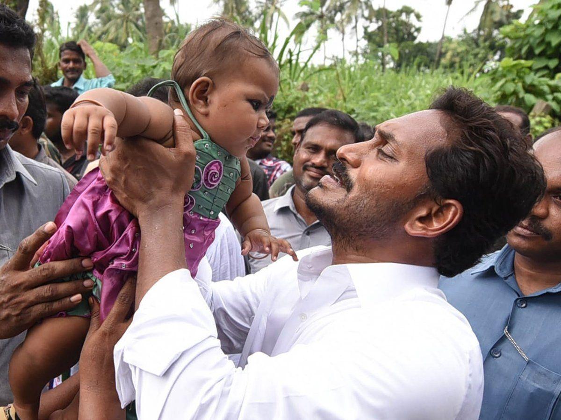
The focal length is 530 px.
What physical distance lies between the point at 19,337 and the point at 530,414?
88.2 inches

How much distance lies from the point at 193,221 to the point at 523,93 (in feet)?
22.7

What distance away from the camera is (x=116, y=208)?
188cm

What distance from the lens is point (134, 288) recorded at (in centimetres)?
190

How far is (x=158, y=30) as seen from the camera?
37.1 feet

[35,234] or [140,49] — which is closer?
[35,234]

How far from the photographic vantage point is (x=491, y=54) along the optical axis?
2342 cm

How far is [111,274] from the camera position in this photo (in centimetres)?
187

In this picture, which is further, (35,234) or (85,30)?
(85,30)

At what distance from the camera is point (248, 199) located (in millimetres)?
2584

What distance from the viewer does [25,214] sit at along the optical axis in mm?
2586

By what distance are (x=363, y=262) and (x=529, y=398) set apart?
0.91m

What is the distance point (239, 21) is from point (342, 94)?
277 centimetres

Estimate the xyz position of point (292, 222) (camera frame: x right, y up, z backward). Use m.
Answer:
(0.10, -0.11, -4.62)

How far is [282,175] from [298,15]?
25.7 meters

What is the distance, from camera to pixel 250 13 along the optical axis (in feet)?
113

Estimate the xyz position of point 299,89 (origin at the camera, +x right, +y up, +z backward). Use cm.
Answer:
(37, 239, -1055)

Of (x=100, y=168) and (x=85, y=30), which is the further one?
(x=85, y=30)

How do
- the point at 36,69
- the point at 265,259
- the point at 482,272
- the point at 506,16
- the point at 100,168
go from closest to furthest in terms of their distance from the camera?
the point at 100,168
the point at 482,272
the point at 265,259
the point at 36,69
the point at 506,16

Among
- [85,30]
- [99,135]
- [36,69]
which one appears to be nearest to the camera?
[99,135]

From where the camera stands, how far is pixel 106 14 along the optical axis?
4566cm

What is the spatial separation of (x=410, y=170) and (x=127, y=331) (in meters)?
1.14

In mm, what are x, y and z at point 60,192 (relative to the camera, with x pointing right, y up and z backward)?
(-1145, 94, -2777)
